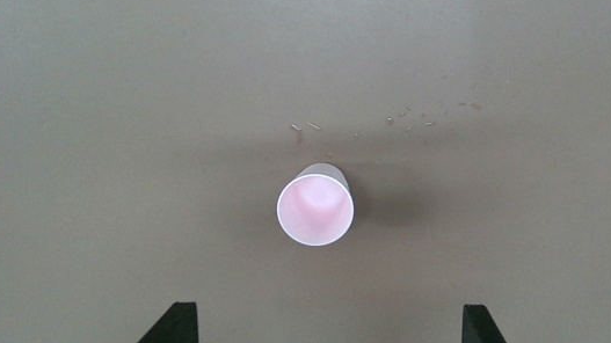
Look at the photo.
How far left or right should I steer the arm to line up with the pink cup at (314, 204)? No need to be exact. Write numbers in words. forty-four millimetres to the left
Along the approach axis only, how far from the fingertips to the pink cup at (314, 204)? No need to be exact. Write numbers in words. three hundred sixty-one millimetres
